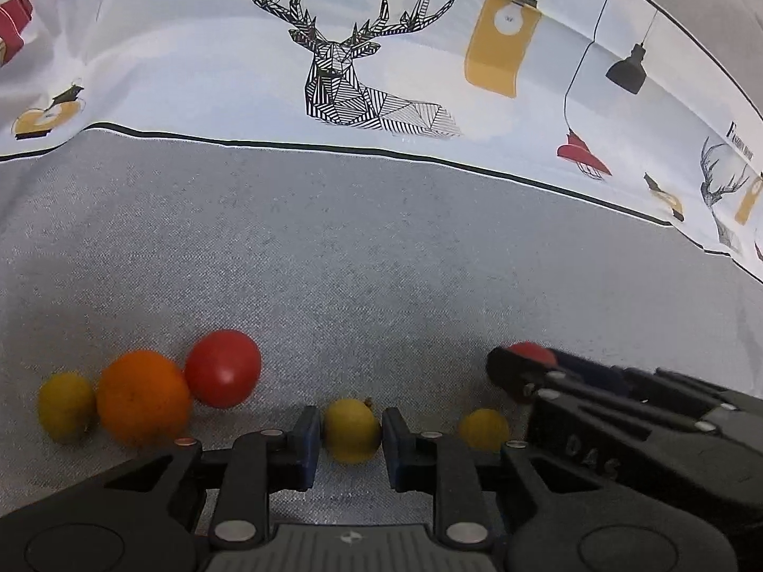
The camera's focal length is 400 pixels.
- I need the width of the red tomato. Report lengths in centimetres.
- 3.0 cm
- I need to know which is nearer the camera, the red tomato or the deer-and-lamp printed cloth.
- the red tomato
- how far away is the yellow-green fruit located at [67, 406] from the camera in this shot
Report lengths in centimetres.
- 12.0 cm
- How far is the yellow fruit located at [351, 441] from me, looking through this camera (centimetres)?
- 13.8 cm
